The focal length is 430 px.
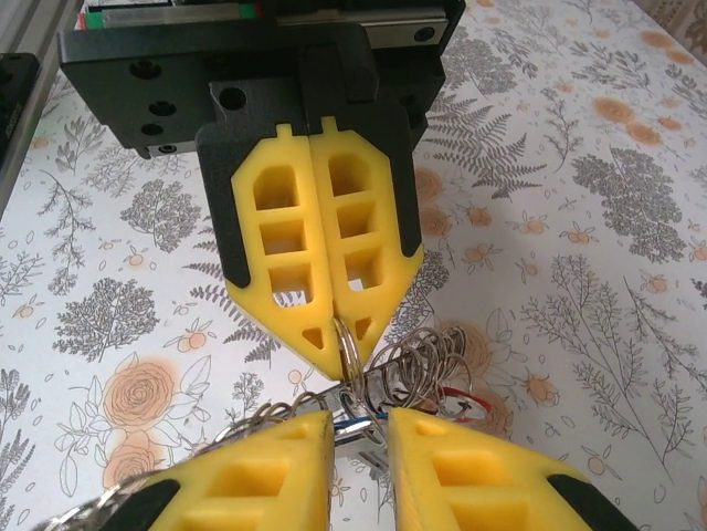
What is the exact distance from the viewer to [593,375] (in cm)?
27.1

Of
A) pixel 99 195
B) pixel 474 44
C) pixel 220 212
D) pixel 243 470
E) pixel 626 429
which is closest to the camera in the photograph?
pixel 243 470

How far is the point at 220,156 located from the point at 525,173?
332mm

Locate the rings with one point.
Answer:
[425, 354]

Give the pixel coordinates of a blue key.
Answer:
(371,423)

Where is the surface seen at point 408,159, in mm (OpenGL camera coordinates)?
(13, 27, -112)

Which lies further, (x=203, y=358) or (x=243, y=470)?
(x=203, y=358)

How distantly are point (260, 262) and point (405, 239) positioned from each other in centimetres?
3.8

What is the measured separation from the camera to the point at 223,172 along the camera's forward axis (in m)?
0.101

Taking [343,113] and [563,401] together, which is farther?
[563,401]

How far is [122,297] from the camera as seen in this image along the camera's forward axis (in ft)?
0.940

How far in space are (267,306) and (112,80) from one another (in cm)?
6.5

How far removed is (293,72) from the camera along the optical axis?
0.109 meters

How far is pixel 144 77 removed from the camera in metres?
0.103

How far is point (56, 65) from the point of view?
0.432m

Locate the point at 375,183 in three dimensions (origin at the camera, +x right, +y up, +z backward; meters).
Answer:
(0.005, 0.021, -0.110)

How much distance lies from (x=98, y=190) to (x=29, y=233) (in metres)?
0.057

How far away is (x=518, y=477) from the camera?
0.063 meters

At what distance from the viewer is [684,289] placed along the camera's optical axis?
0.313m
